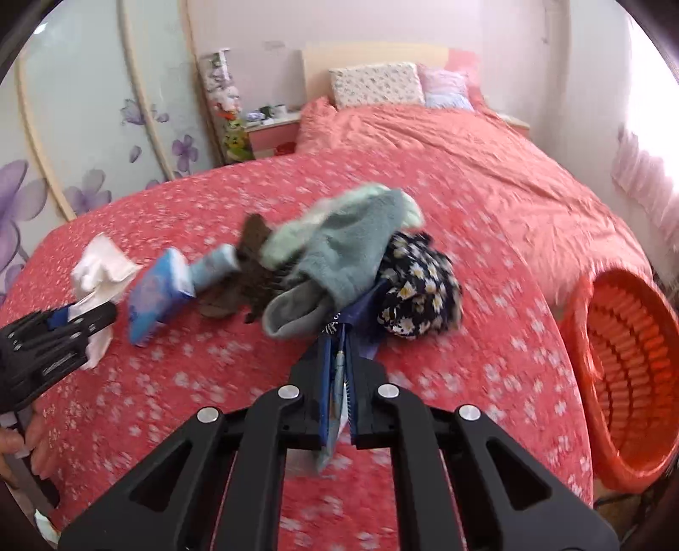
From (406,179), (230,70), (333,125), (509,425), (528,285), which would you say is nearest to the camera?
(509,425)

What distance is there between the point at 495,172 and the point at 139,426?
117.6cm

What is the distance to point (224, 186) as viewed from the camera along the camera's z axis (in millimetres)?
352

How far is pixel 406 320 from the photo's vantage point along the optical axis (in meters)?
0.14

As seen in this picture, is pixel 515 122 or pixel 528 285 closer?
pixel 528 285

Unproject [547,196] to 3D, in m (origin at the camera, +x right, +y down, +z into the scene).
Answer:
(0.795, -0.305, 0.733)

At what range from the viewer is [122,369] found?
15.8 centimetres

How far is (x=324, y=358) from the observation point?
0.10 metres

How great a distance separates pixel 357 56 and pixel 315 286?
2103mm

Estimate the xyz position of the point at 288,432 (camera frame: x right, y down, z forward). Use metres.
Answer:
(-0.015, 0.045, 0.065)

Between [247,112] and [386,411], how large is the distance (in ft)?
7.58

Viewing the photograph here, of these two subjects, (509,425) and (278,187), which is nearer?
(509,425)

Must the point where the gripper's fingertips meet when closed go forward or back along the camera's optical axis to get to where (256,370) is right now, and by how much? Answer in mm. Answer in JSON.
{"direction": "forward", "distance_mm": 31}

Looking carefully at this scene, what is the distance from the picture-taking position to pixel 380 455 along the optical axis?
0.12 meters

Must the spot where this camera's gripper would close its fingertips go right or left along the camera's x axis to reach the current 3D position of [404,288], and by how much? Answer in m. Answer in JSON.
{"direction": "right", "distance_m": 0.033}

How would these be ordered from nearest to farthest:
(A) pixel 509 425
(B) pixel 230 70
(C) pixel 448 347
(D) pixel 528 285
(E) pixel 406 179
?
(A) pixel 509 425
(C) pixel 448 347
(D) pixel 528 285
(E) pixel 406 179
(B) pixel 230 70

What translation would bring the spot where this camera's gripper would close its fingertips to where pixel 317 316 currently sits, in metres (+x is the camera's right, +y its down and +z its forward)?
(-0.012, -0.017, -0.003)

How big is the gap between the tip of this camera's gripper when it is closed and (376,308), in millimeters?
28

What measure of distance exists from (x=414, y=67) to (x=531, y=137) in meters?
1.55

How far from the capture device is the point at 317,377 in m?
0.09

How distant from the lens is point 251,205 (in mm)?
300

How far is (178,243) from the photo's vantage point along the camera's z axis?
0.872 feet

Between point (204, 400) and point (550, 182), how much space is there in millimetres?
1297

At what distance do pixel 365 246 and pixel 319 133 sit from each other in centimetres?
129.6

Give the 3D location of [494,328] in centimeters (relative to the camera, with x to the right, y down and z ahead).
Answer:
(11.3, 3.8, 16.5)

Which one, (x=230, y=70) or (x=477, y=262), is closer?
(x=477, y=262)

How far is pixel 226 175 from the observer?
1.252 ft
